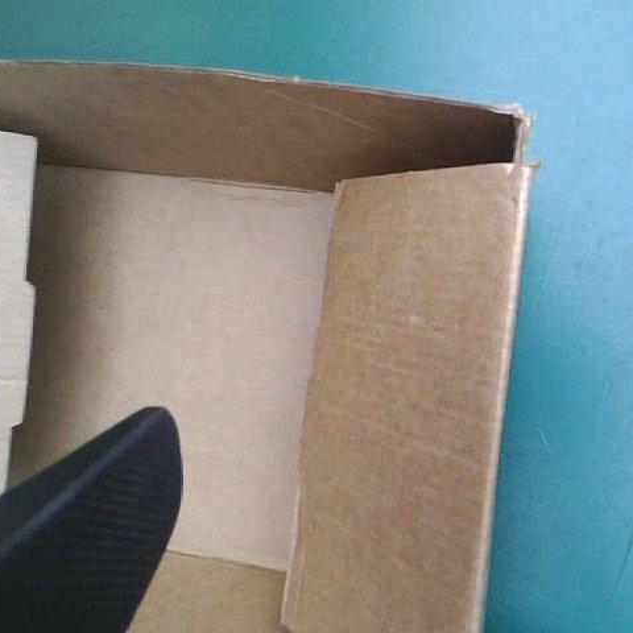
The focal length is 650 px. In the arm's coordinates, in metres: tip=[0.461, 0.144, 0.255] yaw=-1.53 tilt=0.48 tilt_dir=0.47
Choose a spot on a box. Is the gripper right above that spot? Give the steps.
Box: at (278, 260)
Going straight down, the gripper lands at: (463, 415)
Gap right in the image: about -0.102 m
Gap up in the image: about 0.056 m
Image right, in the arm's axes = (cos(yaw), sin(yaw)) = (cos(-1.53), sin(-1.53)) = (0.041, -0.999)
Image up, in the arm's axes = (-sin(yaw), cos(yaw)) = (0.999, 0.041)
Move = gap right * image right + gap up * image up = -0.102 * (0.041, -0.999) + 0.056 * (0.999, 0.041) = (0.052, 0.104) m
Target = tip + move = (0.461, 0.144) + (0.052, 0.104) = (0.513, 0.248) m
Distance to move = sqrt(0.052^2 + 0.104^2) = 0.116 m
Lined up (within 0.02 m)? 0.116 >= 0.02, so no
